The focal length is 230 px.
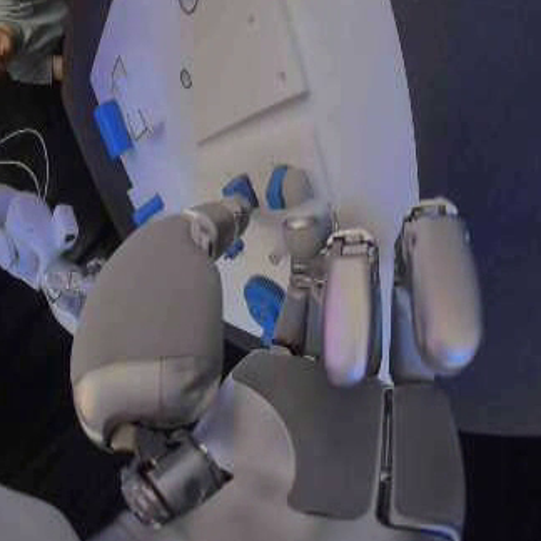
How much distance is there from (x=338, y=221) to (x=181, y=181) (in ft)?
0.545

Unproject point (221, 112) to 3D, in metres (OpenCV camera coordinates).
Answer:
(-0.034, -0.085, 0.136)

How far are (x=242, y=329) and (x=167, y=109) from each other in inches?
10.73

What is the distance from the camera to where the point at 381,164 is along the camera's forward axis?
0.350 feet

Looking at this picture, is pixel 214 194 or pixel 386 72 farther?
pixel 214 194

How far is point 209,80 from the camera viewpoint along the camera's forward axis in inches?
4.96

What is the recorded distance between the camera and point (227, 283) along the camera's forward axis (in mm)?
286

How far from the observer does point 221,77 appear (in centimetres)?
12.0

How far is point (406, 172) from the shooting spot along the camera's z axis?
10.1cm

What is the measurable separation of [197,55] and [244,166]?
72mm

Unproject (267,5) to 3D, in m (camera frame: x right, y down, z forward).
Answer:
(0.000, -0.105, 0.081)

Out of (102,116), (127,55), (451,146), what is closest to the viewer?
(451,146)

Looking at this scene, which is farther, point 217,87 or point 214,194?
point 214,194

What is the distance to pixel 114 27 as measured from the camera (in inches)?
5.95

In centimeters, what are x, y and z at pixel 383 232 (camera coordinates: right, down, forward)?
(6.9, -1.7, 12.9)

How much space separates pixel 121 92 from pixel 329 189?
22.7 centimetres

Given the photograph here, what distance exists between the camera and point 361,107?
9.6cm

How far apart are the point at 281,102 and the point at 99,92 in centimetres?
31.9

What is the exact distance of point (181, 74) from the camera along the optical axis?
13.5 centimetres

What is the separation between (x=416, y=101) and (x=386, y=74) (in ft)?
0.058

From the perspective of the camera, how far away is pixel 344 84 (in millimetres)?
93

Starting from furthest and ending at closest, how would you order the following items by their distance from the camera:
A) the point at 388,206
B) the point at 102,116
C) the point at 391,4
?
the point at 102,116 > the point at 388,206 > the point at 391,4

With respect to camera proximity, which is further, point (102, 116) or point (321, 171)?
point (102, 116)
